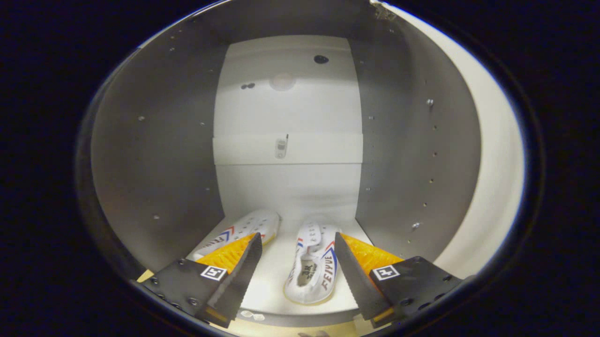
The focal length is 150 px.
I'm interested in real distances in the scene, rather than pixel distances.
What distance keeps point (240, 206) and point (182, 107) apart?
29.2 cm

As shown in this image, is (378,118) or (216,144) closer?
(378,118)

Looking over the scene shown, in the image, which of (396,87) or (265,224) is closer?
(396,87)

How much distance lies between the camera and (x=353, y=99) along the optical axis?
0.975 feet

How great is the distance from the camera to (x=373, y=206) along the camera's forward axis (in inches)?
10.41

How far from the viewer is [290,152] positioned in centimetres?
32.2

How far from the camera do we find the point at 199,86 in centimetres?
21.3

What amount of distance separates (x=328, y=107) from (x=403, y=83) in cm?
18.7

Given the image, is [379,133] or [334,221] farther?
[334,221]

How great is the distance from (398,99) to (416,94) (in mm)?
44

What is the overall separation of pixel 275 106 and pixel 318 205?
0.28 meters

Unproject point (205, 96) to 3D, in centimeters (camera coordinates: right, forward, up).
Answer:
(-21.8, 24.4, 19.8)

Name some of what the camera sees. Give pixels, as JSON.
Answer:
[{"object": "shoe cabinet", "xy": [154, 154]}]

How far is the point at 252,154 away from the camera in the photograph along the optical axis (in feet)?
1.05

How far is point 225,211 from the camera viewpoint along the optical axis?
0.36 metres

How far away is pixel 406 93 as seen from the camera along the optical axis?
0.14 metres

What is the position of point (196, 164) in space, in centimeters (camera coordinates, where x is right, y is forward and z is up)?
(-21.7, 25.5, 2.3)

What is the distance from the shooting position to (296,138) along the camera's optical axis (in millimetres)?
315
